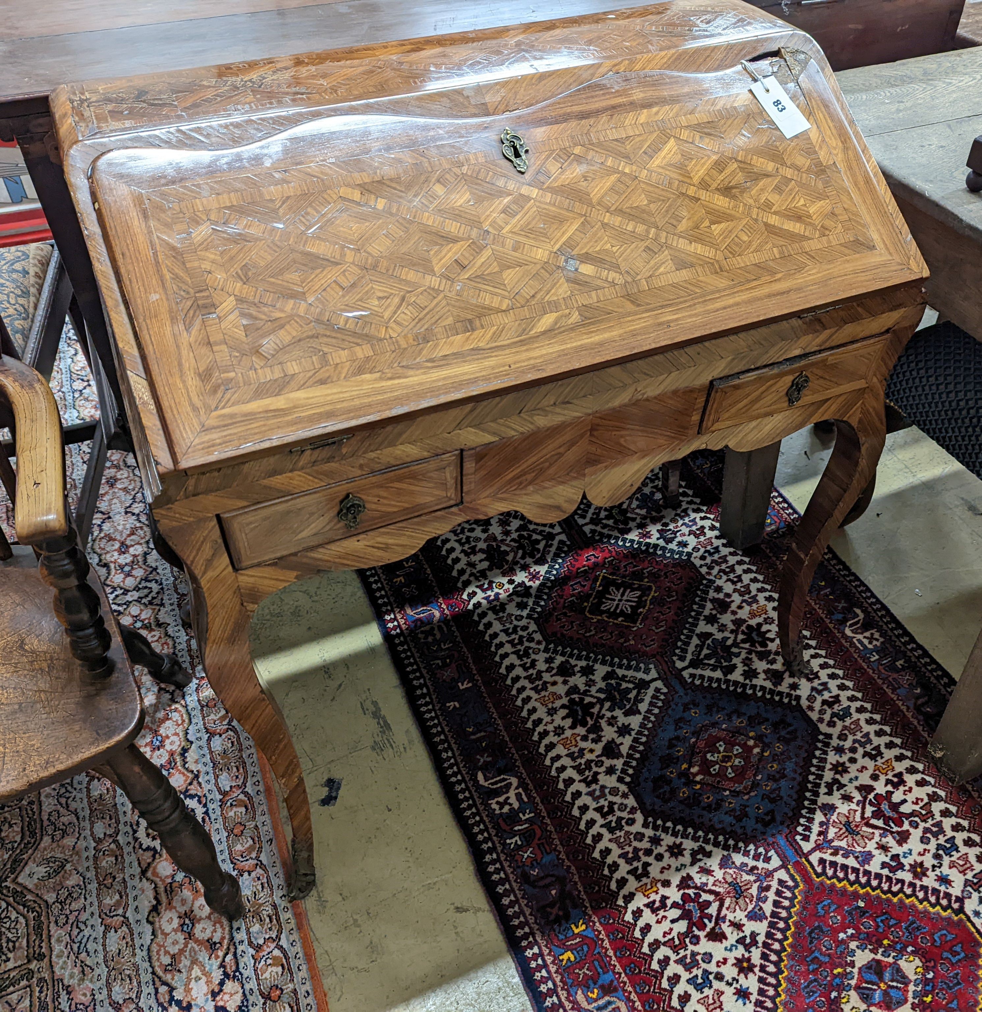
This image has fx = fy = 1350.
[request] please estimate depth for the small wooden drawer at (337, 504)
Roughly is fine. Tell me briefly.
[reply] The small wooden drawer at (337, 504) sits about 5 feet away.
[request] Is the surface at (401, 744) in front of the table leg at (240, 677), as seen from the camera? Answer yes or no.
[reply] no
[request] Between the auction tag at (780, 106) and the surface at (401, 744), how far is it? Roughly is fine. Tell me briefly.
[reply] Looks like 3 feet.
